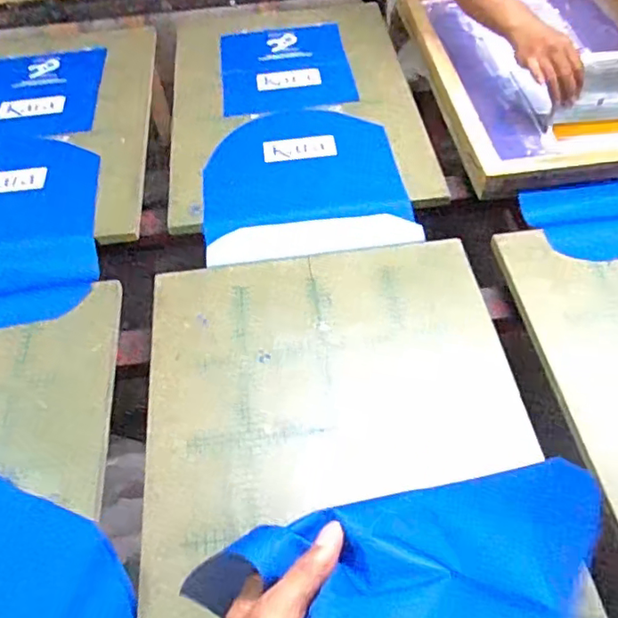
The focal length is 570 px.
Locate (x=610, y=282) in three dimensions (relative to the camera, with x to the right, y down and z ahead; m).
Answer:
(0.404, -0.035, 0.757)

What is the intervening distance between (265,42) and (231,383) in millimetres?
824

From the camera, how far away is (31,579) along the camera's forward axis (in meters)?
0.575

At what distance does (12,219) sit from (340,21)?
783mm

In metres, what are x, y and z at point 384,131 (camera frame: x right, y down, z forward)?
(0.130, -0.308, 0.979)

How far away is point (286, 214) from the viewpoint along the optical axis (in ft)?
3.025

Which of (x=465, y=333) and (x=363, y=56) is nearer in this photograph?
(x=465, y=333)

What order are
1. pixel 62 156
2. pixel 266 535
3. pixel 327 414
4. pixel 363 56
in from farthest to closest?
1. pixel 363 56
2. pixel 62 156
3. pixel 327 414
4. pixel 266 535

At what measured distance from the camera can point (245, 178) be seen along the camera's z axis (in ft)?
3.072

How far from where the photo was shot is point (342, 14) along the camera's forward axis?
4.050 ft

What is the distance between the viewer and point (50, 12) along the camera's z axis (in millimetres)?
1256

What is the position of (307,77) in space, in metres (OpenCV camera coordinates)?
(-0.003, -0.451, 1.100)

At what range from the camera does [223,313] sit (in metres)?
0.771

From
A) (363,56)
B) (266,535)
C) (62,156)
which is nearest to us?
(266,535)

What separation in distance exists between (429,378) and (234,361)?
0.812 feet

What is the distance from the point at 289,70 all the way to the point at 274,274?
524 mm

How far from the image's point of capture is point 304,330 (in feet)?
2.470

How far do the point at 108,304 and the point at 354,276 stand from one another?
349 millimetres

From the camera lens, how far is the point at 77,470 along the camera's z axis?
2.142ft

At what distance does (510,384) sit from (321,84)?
694 millimetres

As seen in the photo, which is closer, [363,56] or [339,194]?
[339,194]

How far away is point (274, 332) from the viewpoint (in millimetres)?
751

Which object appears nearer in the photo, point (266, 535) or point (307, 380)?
point (266, 535)
